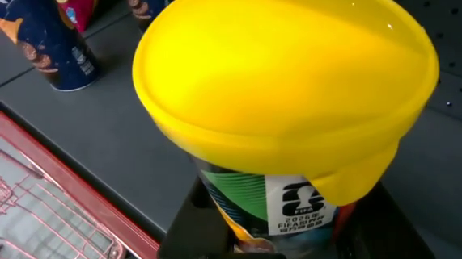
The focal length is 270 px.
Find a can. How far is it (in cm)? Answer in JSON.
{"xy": [36, 25], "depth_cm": 27.5}
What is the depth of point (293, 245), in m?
0.079
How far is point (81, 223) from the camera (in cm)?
114.9
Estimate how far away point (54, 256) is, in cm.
108.8
